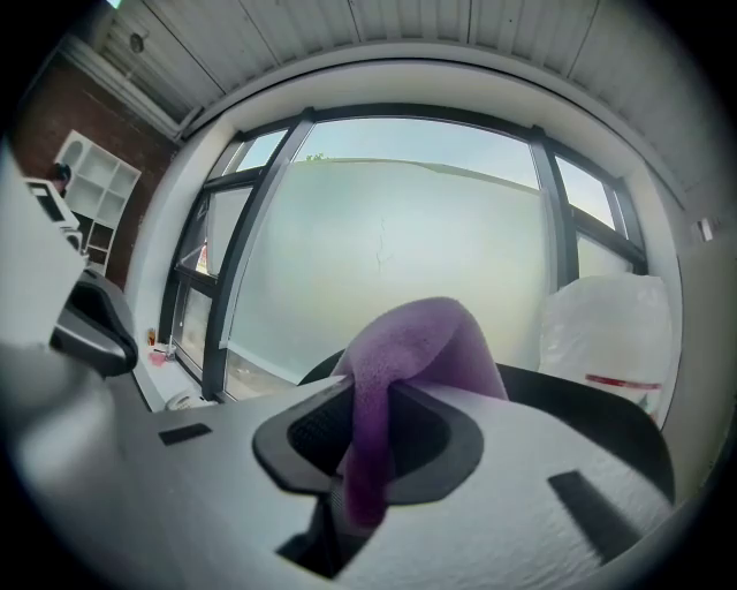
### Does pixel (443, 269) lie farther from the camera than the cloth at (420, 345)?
Yes.

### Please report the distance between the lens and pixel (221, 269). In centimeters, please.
Approx. 84.2 cm.

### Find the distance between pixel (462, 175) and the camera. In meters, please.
Approx. 0.774 m.

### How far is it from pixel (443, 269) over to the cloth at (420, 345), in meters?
Approx. 0.705 m.

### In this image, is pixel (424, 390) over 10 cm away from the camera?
No.

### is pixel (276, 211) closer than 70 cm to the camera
No.

